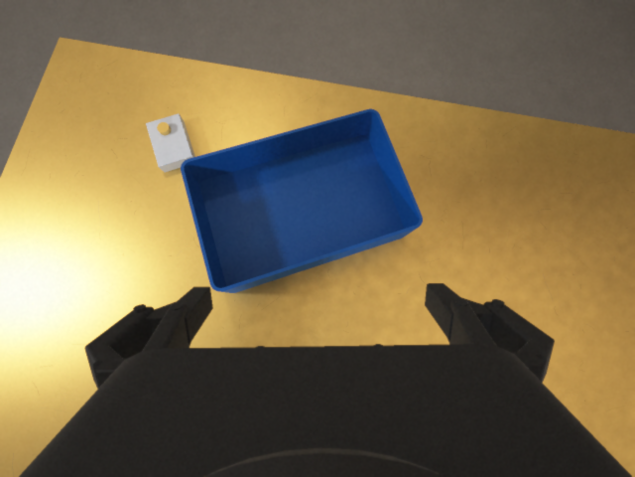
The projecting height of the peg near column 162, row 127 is 0.3in.
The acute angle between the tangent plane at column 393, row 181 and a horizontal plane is 90 deg.
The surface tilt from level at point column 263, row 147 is 90 deg.
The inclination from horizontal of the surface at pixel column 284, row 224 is 0 deg.
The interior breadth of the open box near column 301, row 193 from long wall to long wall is 6.8in.
